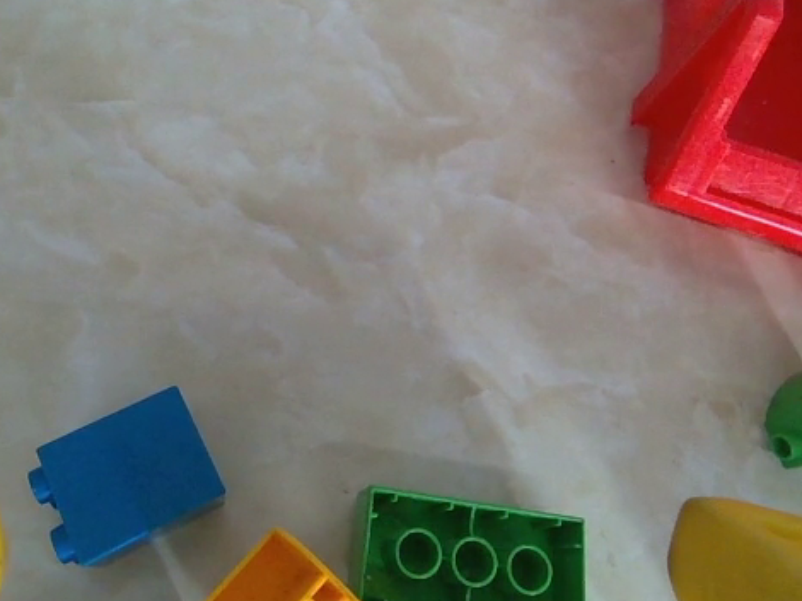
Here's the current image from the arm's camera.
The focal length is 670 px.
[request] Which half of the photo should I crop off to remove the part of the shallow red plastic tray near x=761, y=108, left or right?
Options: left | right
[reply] right
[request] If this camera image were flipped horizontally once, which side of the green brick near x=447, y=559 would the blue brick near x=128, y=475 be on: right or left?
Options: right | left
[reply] right
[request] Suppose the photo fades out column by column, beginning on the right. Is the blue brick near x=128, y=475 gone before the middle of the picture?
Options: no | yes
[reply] no
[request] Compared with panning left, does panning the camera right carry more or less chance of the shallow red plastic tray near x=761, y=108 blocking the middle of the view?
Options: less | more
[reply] more
